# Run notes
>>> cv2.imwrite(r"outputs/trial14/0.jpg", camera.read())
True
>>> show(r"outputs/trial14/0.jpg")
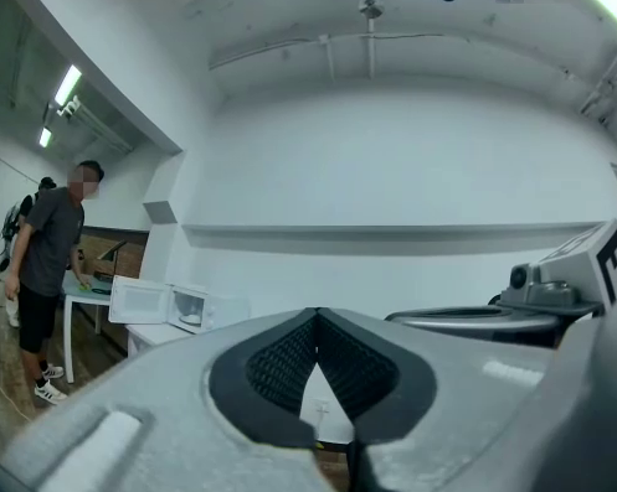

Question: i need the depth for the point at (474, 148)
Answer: Depth: 0.98 meters.

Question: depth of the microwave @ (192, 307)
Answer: About 1.27 meters.

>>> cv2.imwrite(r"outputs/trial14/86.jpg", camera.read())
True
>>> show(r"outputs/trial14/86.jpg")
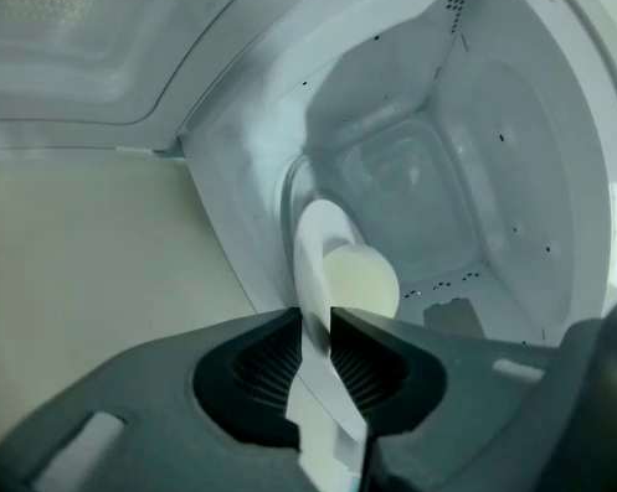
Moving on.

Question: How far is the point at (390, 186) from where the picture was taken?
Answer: Around 0.30 meters.

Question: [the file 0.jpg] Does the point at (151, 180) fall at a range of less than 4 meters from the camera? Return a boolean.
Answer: True

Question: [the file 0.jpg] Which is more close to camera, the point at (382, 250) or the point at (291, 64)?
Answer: The nearer one is the point at (382, 250).

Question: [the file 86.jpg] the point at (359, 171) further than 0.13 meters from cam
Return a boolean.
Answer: True

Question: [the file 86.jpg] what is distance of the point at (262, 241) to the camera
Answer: About 0.11 meters.

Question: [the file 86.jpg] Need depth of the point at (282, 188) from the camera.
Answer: 0.14 meters.

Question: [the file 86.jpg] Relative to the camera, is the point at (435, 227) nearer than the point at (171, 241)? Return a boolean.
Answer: False

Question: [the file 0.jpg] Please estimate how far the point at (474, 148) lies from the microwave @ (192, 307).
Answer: Approximately 2.43 meters.

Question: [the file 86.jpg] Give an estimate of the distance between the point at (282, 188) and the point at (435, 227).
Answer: 0.28 meters or so.

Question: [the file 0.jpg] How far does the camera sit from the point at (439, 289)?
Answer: That's 1.01 meters.

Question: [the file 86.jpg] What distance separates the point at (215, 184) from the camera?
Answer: The camera is 0.10 meters from the point at (215, 184).

